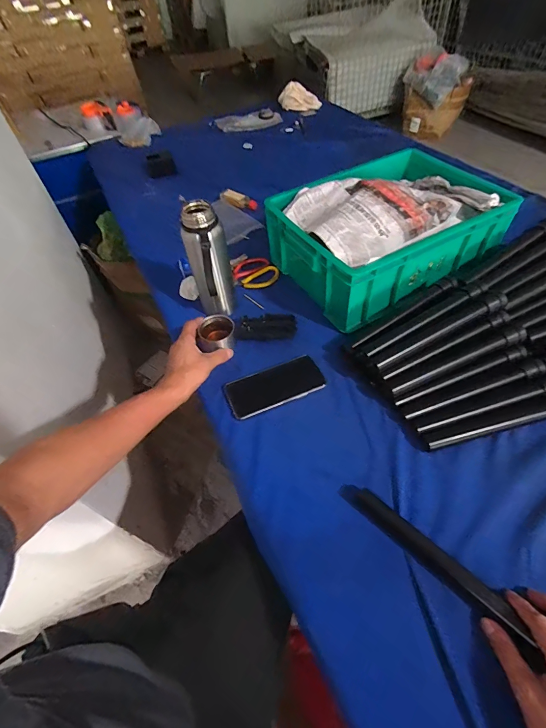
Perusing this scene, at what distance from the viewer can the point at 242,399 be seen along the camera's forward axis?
586 mm

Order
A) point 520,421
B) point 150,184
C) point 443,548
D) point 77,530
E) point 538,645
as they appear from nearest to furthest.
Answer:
point 538,645, point 443,548, point 520,421, point 77,530, point 150,184

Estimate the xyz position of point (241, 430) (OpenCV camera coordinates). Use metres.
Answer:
(-0.049, 0.105, 0.549)

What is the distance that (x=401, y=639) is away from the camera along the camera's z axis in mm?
392

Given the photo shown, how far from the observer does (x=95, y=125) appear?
141.1 cm

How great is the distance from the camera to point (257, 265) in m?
0.805

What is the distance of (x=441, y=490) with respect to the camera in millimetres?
468

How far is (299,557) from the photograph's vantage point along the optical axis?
457 mm

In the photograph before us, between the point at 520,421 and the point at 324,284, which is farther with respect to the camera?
the point at 324,284

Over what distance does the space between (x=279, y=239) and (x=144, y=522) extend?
3.235ft

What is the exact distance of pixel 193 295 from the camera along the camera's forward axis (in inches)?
29.83

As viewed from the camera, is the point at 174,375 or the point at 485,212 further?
the point at 485,212

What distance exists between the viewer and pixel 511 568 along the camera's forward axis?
0.411 metres

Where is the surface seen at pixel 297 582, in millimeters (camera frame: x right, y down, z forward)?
(32, 278, 444)

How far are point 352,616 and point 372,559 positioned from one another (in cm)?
6.7

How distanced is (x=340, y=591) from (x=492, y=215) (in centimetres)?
66.1

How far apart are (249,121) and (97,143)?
597mm

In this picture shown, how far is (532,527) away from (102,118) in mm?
1813

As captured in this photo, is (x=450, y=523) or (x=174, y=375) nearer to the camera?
(x=450, y=523)

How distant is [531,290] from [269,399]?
0.501 m

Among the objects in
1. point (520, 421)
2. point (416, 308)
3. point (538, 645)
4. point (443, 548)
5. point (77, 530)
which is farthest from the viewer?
point (77, 530)

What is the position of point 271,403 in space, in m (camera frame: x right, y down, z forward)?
(-0.003, 0.065, 0.578)

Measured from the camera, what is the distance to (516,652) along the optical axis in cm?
34.4
